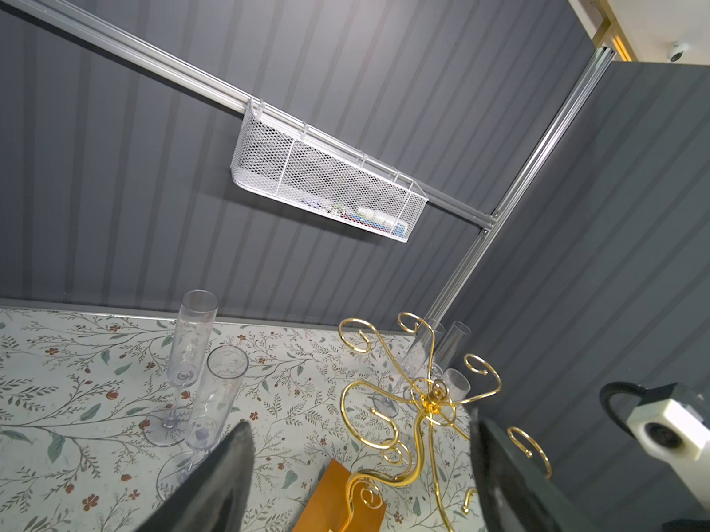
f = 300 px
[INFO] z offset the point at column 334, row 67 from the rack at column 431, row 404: 0.242 m.
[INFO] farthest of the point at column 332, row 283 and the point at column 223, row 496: The point at column 332, row 283.
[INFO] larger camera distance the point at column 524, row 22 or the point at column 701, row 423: The point at column 524, row 22.
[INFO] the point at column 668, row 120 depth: 0.644 m.
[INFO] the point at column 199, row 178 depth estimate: 0.585 m.
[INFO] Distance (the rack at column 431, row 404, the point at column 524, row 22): 0.784 m.
